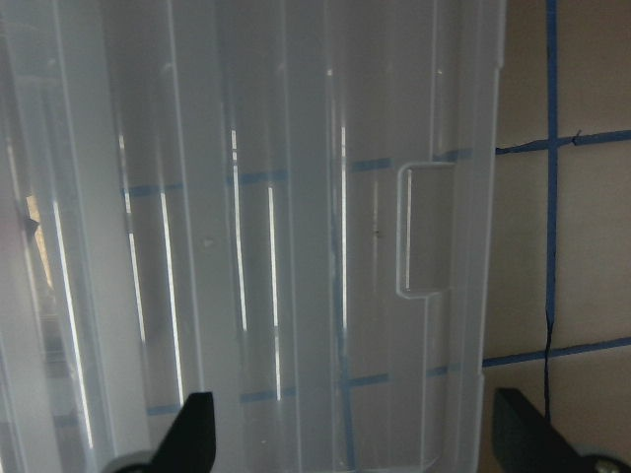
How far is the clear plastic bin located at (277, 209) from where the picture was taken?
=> 46.1 centimeters
